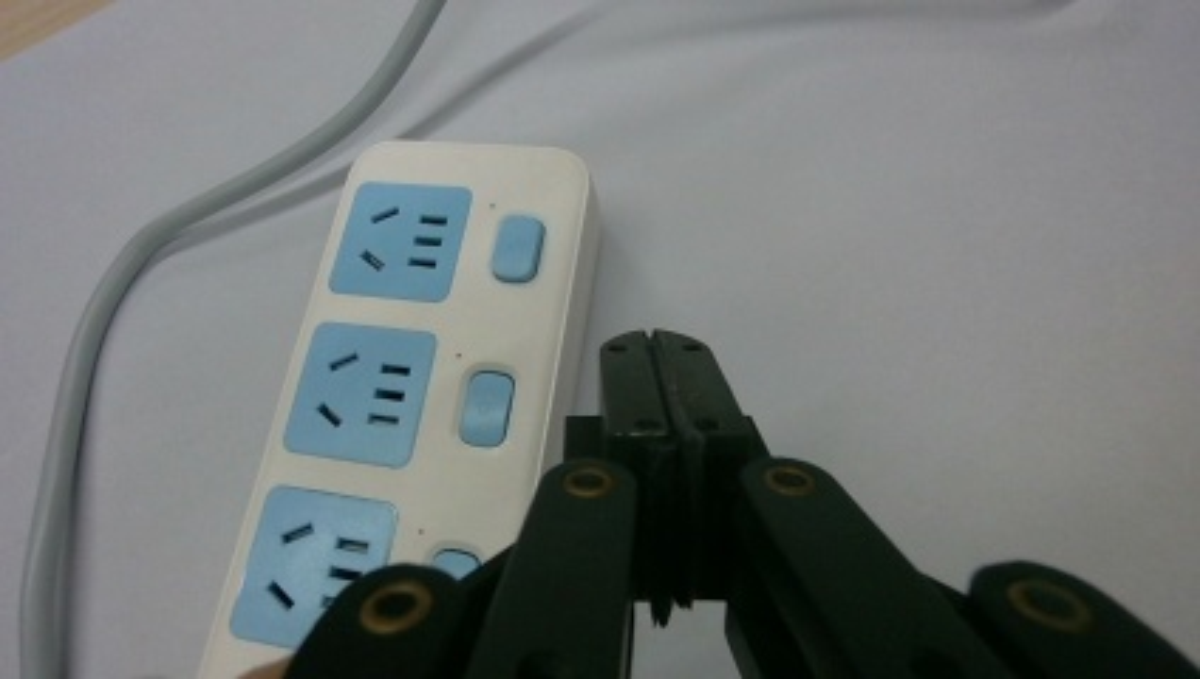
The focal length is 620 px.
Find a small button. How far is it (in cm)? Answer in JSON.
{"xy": [522, 233], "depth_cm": 16.1}
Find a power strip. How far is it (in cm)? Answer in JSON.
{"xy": [414, 442], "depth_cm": 14.7}
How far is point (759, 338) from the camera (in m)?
0.175
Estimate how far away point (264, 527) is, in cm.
14.4
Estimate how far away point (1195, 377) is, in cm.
15.8
